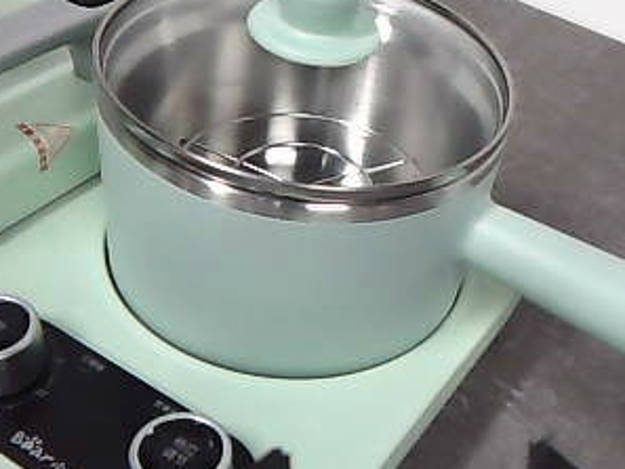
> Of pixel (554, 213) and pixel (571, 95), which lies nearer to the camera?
Pixel (554, 213)
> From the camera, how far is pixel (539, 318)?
Approx. 48.3 cm
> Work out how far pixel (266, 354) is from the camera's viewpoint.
Approx. 35.6 cm
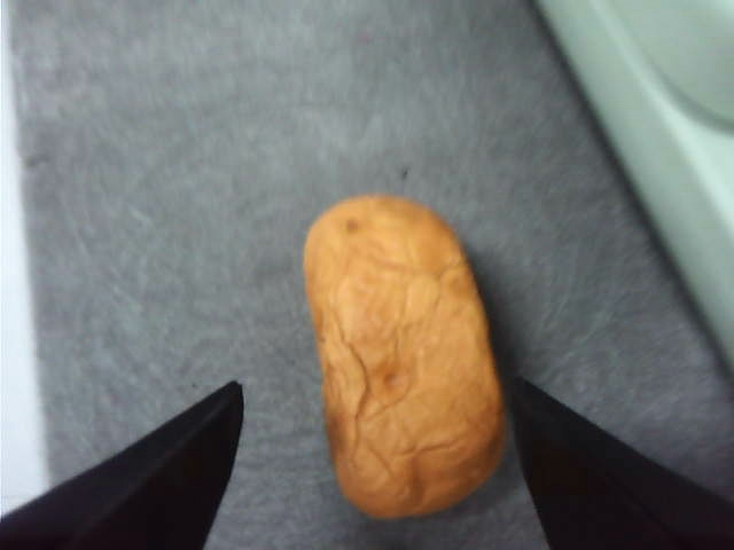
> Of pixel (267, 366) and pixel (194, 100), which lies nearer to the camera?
Pixel (267, 366)
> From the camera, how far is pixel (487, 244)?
Approx. 18.8 cm
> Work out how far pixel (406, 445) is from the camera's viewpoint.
Approx. 12.1 cm
